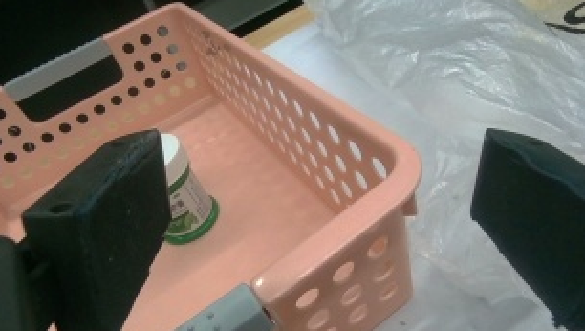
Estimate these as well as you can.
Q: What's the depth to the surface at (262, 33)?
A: Around 0.502 m.
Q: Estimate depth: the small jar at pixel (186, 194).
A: Around 0.233 m.
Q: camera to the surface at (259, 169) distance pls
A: Around 0.279 m.
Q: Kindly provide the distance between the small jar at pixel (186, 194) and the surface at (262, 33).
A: Around 0.321 m.
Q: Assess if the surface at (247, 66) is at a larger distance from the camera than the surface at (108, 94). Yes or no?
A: No.
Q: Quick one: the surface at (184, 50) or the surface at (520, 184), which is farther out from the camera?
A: The surface at (184, 50).
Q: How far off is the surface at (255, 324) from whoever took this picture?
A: Around 0.108 m.
